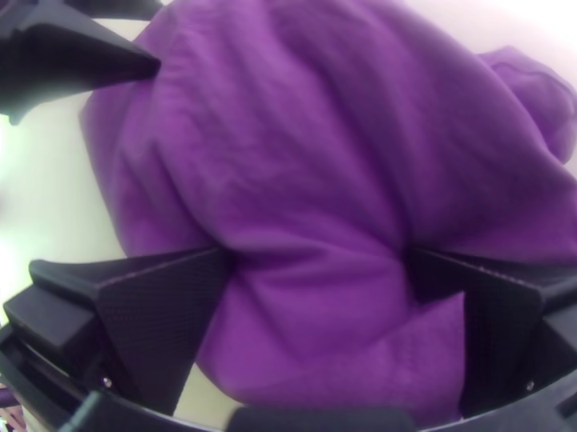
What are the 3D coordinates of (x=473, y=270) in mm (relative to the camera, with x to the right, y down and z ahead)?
(47, 16, 59)

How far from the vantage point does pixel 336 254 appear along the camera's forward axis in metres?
0.09

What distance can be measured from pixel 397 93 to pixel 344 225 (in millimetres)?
46

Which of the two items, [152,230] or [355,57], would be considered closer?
[355,57]

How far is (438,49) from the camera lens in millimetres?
67

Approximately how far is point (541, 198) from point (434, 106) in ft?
0.17

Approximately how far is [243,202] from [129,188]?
5.8cm

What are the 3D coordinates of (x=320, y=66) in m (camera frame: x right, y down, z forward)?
(0.010, -0.049, 0.081)

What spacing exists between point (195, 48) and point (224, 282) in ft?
0.30

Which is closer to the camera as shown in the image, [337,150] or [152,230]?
[337,150]

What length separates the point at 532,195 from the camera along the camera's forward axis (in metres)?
0.07

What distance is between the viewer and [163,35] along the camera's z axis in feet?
0.33

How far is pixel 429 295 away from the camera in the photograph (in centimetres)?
8.3

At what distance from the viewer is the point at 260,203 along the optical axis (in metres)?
0.09

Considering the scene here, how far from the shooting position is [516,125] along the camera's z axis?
6.2 centimetres

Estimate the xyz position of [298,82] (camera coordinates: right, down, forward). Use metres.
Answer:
(0.003, -0.043, 0.082)

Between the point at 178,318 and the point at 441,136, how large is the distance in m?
0.10

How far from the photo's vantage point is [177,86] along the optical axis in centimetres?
9.1

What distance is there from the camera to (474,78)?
0.212 ft

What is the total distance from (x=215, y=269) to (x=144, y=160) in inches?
2.00
